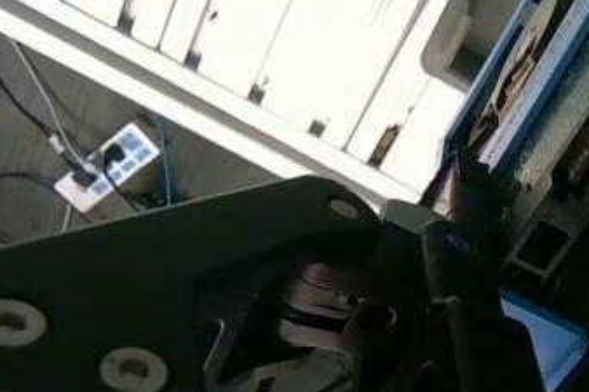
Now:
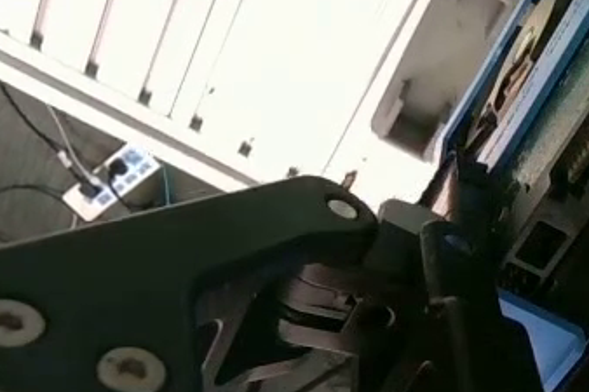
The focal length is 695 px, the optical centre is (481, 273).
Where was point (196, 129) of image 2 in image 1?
[195, 67]
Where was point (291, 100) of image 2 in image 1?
[318, 27]
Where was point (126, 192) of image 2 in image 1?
[123, 181]
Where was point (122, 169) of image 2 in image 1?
[119, 156]
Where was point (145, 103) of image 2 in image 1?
[127, 32]
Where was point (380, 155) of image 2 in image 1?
[431, 103]
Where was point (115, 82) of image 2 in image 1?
[87, 2]
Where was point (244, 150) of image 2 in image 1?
[255, 96]
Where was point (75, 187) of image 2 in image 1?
[68, 175]
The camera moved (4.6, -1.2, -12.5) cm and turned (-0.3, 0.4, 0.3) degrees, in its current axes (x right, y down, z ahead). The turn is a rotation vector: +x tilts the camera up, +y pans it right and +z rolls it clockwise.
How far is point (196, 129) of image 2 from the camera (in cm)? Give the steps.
Match in image 1: (195, 67)
Lens distortion: small
Without the rotation = (195, 67) rotated by (0.3, -0.4, -0.3) degrees = (188, 64)
Parallax in y = 64 - 129 = -65 px
Pixels from centre = 64 - 273 = -209 px
Depth = (focal length · move down - pixels from centre · move ahead) / parallax = (695 · (-1.2) - (-209) · (-12.5)) / (-65) = (-834 - 2612.5) / (-65) = -3446.5 / (-65) = 53.0 cm
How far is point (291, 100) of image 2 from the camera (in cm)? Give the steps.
Match in image 1: (318, 27)
Lens distortion: small
Without the rotation = (318, 27) rotated by (0.3, -0.4, -0.3) degrees = (311, 23)
Parallax in y = 23 - 100 = -77 px
Pixels from centre = 23 - 273 = -250 px
Depth = (focal length · move down - pixels from centre · move ahead) / parallax = (695 · (-1.2) - (-250) · (-12.5)) / (-77) = (-834 - 3125) / (-77) = -3959 / (-77) = 51.4 cm
